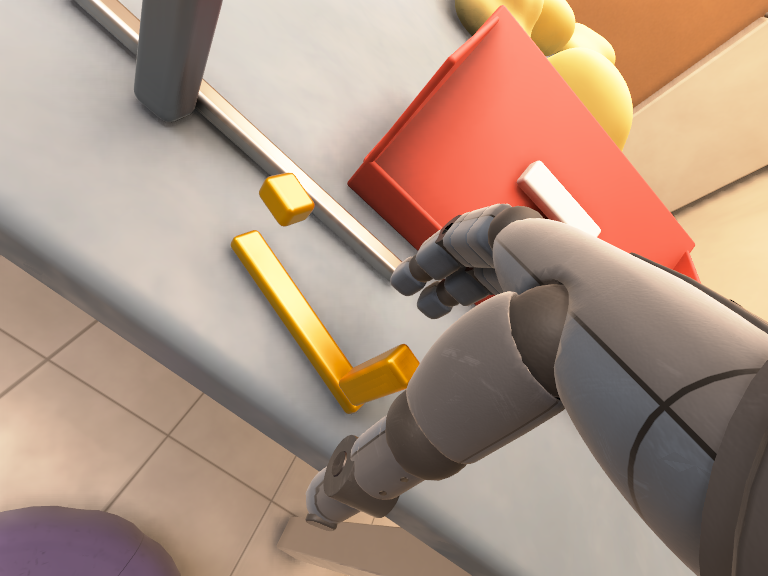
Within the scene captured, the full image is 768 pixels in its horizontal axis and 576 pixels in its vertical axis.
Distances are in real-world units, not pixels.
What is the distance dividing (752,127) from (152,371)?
218.1 centimetres

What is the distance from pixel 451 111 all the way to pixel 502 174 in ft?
0.224

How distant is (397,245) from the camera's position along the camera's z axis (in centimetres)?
26.9

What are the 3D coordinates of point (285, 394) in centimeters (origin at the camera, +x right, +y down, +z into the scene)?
(-4.8, 5.2, 17.2)

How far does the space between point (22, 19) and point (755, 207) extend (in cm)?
198.1

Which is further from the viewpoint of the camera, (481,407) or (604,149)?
(604,149)

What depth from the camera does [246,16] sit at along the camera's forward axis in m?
0.278

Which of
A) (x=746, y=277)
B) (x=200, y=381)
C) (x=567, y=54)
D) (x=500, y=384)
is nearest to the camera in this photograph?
(x=500, y=384)

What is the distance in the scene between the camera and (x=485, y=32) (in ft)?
0.826

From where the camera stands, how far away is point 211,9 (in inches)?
6.15

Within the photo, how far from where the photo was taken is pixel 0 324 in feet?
2.441

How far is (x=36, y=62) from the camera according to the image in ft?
0.553

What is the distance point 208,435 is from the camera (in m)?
0.878

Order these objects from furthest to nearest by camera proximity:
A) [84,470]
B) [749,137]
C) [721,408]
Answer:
[749,137]
[84,470]
[721,408]

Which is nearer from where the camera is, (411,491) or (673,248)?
(411,491)

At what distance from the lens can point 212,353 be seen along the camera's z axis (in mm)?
162

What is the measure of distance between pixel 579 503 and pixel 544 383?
0.890ft

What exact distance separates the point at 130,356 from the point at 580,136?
99.7cm

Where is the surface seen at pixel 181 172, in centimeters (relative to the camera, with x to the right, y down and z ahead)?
(-10.8, -6.2, 18.9)

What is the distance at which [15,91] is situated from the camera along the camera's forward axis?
0.158m

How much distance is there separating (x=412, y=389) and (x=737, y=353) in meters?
0.058

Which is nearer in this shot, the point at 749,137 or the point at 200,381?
the point at 200,381

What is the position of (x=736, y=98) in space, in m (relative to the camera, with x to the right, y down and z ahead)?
(1.304, -0.701, 1.312)
